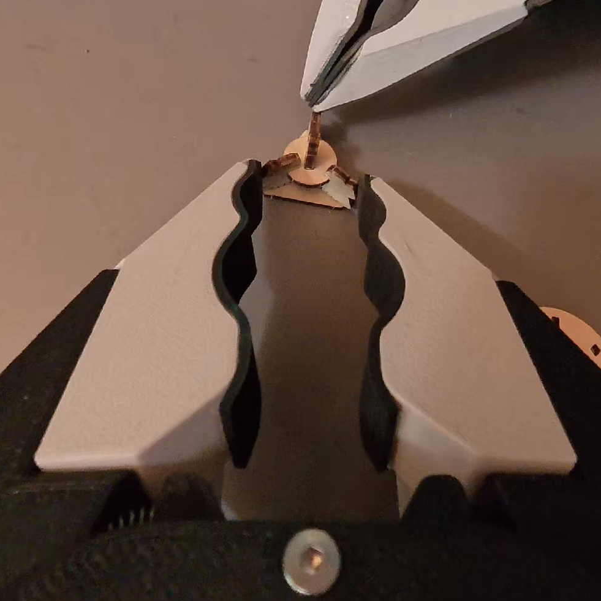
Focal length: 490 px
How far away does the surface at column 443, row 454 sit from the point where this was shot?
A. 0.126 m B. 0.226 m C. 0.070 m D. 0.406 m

C

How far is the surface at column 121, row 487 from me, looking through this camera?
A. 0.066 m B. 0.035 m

A

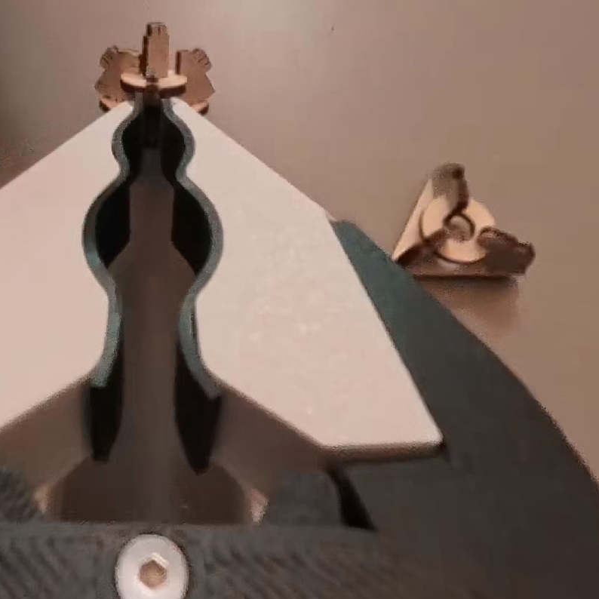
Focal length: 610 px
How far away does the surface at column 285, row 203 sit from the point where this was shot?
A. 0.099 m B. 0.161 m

A

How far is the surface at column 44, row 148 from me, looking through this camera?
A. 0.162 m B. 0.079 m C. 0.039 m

A

